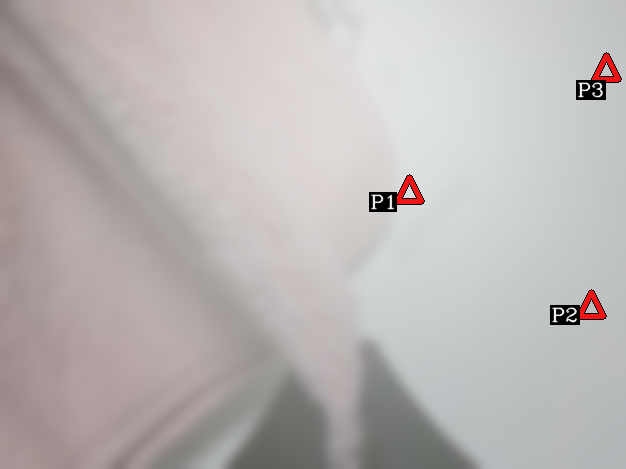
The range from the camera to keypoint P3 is 9.1 inches.
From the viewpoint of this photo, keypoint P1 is 8.2 inches away.
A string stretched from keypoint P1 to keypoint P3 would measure 3.7 inches.
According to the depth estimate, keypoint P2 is 8.8 inches from the camera.
